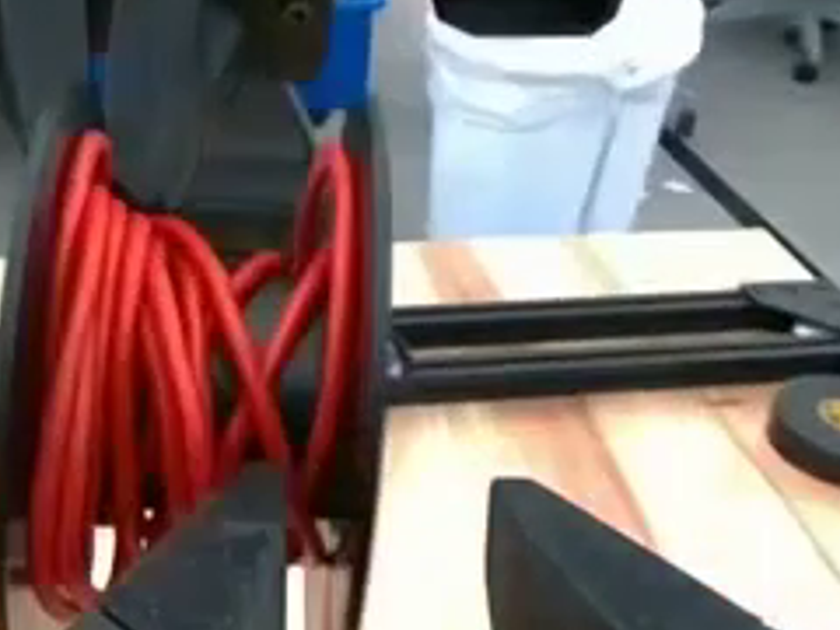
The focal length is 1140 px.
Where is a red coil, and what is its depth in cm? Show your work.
Pixel: (145, 446)
Edges: (42, 371), (353, 388)
Span in pixels = sqrt((353 - 42)^2 + (388 - 371)^2) = 311 px
Actual span ≈ 3.3 cm
Depth = focal length * actual span / span in pixels = 1140 * 3.3 / 311 = 12.1 cm
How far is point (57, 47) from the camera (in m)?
0.14
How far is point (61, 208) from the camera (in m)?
0.12
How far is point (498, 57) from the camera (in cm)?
166.5
